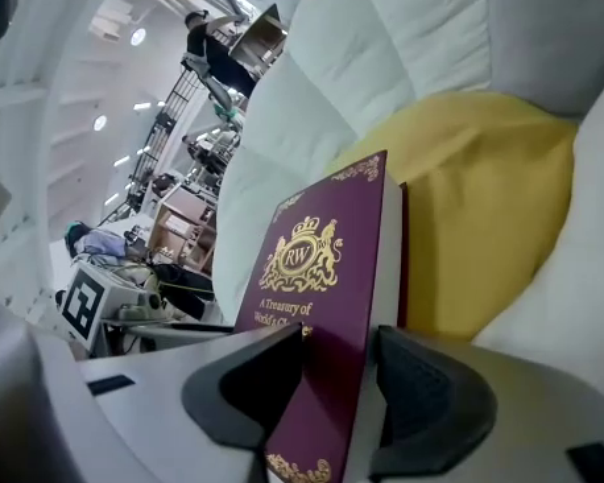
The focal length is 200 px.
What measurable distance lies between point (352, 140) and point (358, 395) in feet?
1.239

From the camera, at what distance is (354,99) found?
303 mm

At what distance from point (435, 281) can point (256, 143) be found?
18.59 inches

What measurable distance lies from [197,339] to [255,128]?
0.457 metres

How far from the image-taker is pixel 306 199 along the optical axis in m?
0.150

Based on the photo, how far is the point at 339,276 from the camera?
0.107m

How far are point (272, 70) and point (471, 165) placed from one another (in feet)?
1.656

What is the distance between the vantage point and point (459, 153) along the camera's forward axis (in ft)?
0.421

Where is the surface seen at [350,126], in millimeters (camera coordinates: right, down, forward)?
(86, -221, 337)

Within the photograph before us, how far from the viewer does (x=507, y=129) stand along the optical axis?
0.095 m

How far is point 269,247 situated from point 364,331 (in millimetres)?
98

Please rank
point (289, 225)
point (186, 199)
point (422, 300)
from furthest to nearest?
point (186, 199), point (289, 225), point (422, 300)

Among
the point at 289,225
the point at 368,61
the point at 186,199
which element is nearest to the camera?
the point at 289,225

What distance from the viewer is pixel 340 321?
0.320ft

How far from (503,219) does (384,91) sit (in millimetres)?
292

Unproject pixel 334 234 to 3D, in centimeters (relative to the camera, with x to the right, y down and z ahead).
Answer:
(1.9, -0.4, 11.9)

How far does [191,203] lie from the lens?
190.6 centimetres

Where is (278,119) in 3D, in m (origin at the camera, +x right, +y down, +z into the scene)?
(-0.059, -0.268, 0.402)

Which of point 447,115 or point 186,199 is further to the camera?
point 186,199

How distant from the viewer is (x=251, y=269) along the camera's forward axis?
34.6 cm

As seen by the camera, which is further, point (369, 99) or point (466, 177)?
point (369, 99)

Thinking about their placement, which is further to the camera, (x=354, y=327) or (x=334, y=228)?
(x=334, y=228)

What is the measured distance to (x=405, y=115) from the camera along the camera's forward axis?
8.83 inches
